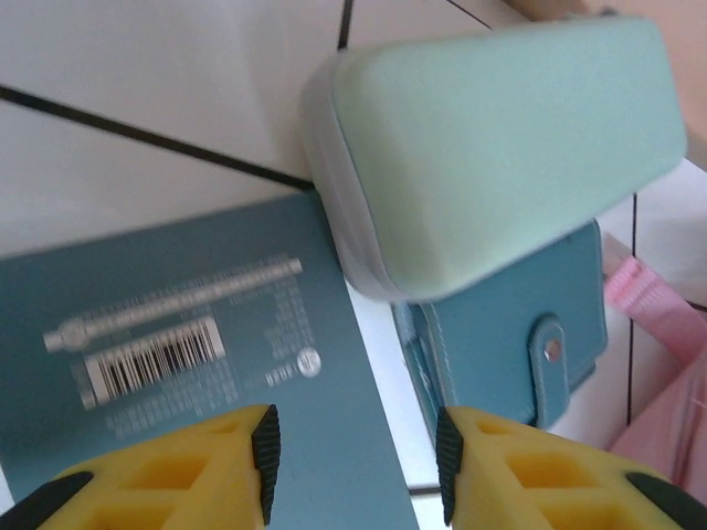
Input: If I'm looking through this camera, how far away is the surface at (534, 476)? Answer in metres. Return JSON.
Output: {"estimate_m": 0.072}
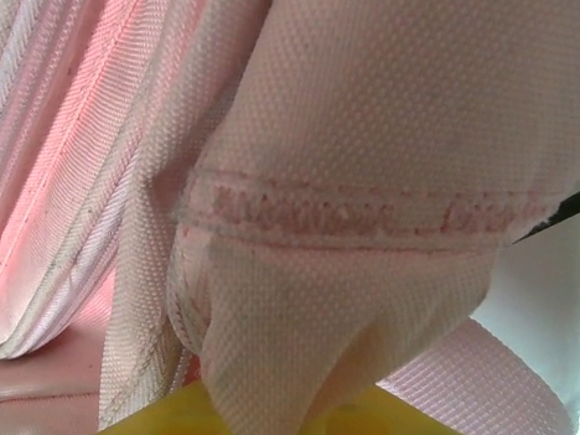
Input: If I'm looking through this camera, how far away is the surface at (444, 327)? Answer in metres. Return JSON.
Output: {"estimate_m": 0.070}
